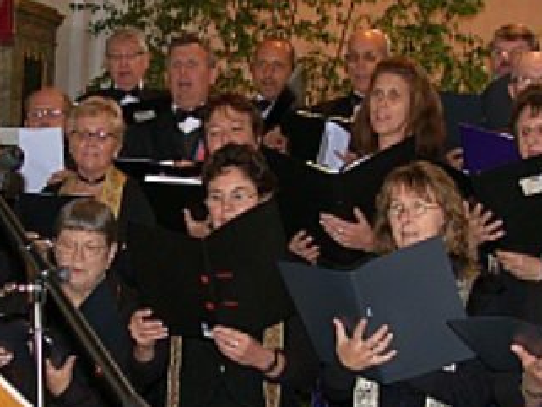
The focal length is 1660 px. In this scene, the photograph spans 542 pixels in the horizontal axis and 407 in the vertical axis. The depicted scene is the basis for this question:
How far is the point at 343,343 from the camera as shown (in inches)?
160

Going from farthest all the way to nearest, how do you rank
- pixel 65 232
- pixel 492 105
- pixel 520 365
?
pixel 492 105 > pixel 65 232 > pixel 520 365

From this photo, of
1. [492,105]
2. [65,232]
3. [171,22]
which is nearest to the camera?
[65,232]

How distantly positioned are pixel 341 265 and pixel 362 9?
7958 millimetres

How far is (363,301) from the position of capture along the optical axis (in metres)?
4.02

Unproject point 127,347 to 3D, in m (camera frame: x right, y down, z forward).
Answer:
(-0.41, 0.41, 4.77)

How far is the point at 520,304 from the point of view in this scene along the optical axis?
4831 millimetres

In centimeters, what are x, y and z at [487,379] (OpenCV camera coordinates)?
(56, 45, 429)

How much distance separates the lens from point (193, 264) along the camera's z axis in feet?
14.3

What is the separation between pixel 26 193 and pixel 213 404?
1.25 metres

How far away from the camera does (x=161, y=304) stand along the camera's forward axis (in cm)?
445

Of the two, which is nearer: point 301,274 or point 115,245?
point 301,274

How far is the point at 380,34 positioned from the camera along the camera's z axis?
732cm

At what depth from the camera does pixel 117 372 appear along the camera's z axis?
2.76 meters

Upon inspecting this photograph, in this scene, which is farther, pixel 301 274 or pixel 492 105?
pixel 492 105

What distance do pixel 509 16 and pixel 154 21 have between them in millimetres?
5308

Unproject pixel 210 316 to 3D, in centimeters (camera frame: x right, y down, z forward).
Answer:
(-16, 30, 445)

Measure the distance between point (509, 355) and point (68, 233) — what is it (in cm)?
149

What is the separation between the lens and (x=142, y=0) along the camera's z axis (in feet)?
33.9

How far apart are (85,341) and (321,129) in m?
3.56

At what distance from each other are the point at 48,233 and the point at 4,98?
5020mm

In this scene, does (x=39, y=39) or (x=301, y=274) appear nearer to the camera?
(x=301, y=274)

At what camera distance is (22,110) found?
33.7 feet
